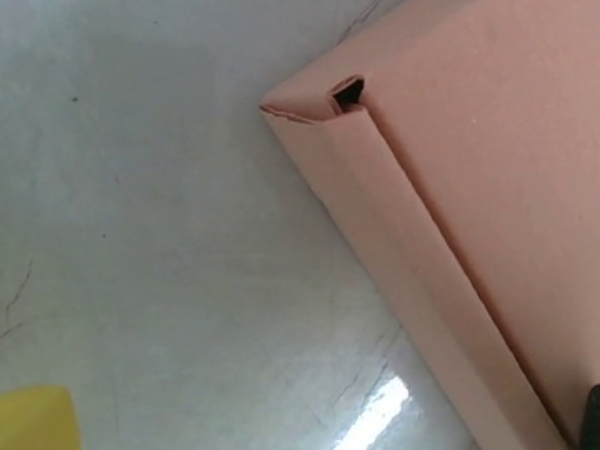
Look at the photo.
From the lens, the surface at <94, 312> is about 11.3 cm away.
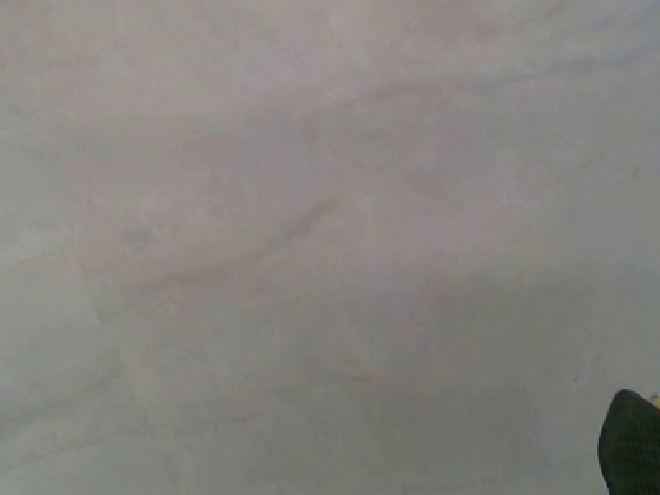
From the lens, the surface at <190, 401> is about 20.5 cm away.
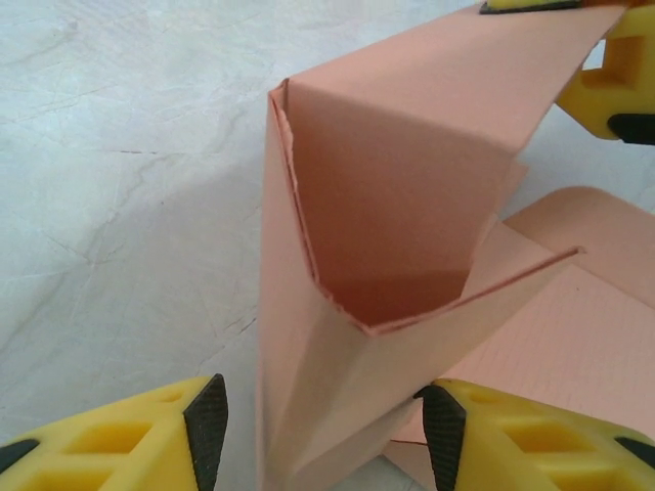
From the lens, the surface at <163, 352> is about 14.7 cm away.
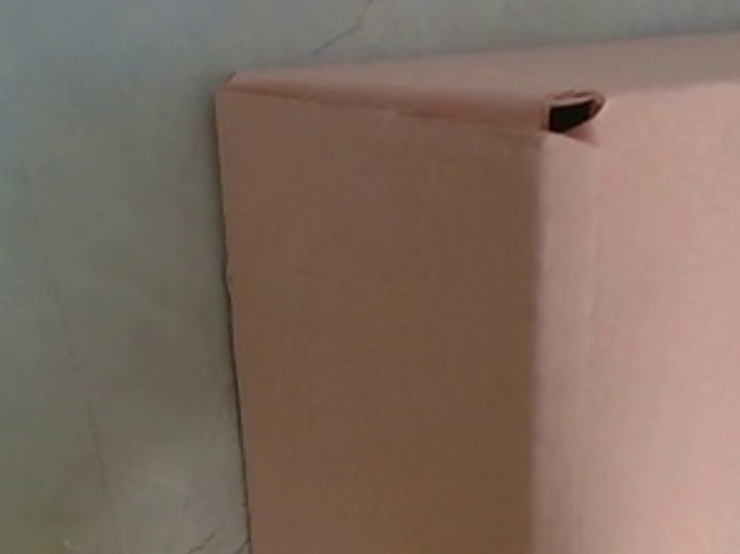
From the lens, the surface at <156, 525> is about 9.9 cm away.
